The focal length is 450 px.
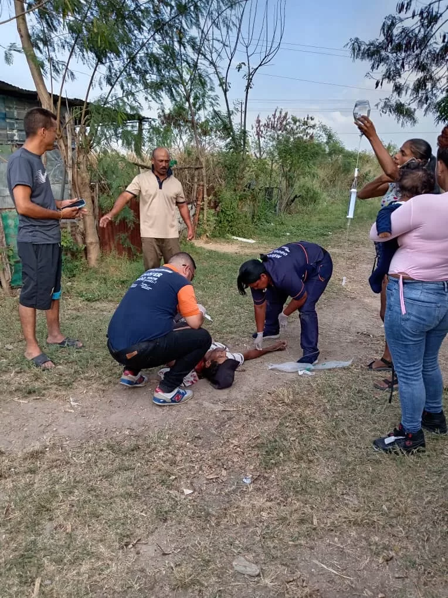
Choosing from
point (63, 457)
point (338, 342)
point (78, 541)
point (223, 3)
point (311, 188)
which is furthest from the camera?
point (311, 188)

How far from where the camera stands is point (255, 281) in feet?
11.9

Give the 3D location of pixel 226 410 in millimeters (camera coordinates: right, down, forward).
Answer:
(15, 800, 3246)

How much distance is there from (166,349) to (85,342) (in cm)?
149

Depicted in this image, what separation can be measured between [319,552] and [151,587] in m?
0.75

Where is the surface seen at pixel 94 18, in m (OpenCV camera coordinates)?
(-1.57, -3.40, 5.50)

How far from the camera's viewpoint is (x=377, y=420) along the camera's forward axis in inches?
122

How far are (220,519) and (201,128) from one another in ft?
33.0

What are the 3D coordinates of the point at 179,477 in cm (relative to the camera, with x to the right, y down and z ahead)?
(-25, 99, 252)

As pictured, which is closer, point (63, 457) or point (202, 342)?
point (63, 457)

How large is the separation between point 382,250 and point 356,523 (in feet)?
4.87

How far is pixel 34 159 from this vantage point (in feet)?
11.9

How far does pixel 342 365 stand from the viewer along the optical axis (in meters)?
4.00

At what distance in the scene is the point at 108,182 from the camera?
22.5 feet

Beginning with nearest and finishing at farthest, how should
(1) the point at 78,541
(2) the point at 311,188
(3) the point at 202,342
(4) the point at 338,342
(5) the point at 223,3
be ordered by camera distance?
(1) the point at 78,541, (3) the point at 202,342, (4) the point at 338,342, (5) the point at 223,3, (2) the point at 311,188

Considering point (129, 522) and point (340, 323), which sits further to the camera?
point (340, 323)

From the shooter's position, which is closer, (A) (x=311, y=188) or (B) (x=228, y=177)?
(B) (x=228, y=177)

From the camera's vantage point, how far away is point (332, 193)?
67.2ft

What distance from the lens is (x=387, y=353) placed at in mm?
3930

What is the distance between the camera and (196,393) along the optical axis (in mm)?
3488

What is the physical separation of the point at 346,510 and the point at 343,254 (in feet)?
26.5

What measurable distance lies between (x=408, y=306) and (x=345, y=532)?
1152mm

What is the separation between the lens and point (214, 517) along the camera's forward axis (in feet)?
7.33
